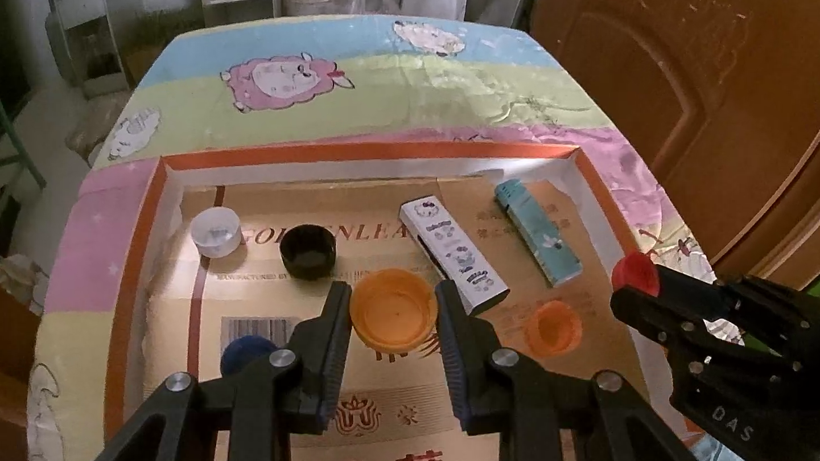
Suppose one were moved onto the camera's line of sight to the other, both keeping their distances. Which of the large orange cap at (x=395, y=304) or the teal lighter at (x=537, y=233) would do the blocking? the large orange cap
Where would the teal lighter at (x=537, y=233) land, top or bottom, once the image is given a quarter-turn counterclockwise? top
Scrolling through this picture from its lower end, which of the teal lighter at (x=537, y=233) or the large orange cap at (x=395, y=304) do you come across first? the large orange cap
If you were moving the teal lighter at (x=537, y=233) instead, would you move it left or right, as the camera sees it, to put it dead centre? left
